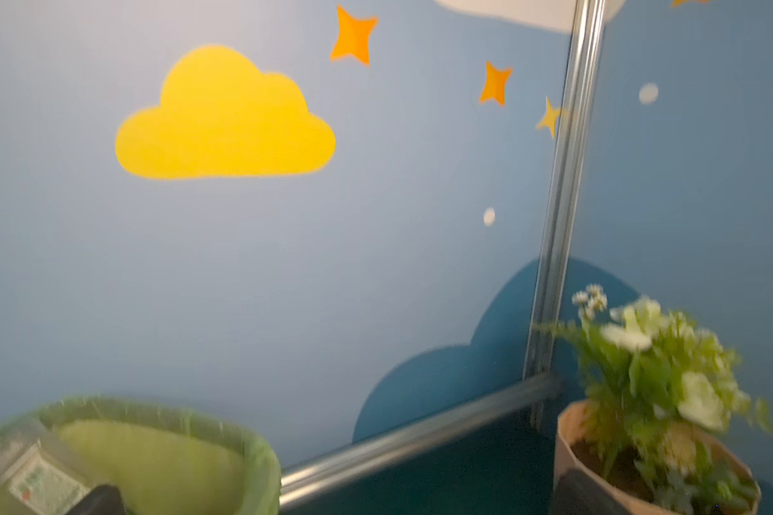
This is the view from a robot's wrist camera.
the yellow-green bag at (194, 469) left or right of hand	Left
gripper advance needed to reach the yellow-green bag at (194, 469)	18.4 cm
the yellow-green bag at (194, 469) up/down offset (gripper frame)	23.1 cm down
